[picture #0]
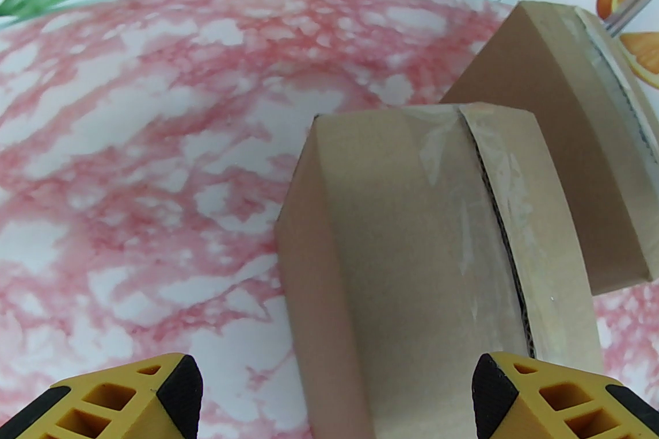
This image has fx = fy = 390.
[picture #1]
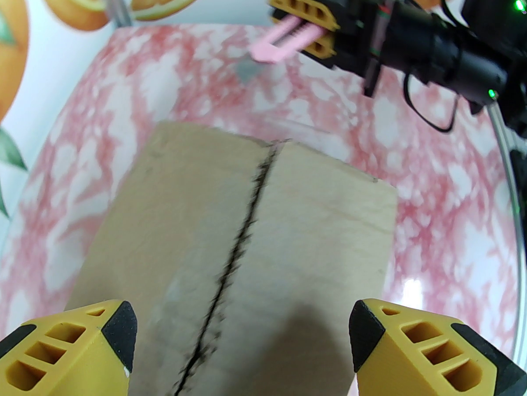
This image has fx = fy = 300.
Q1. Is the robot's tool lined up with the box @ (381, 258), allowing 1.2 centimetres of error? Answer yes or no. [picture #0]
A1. no

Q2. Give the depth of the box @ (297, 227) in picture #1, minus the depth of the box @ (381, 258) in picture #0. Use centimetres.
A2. -3 centimetres

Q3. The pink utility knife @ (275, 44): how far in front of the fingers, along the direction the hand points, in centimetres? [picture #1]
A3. 14 centimetres

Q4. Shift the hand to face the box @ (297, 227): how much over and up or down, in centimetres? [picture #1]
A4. 3 centimetres right; 1 centimetre up

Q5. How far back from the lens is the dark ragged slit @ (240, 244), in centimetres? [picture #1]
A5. 11 centimetres

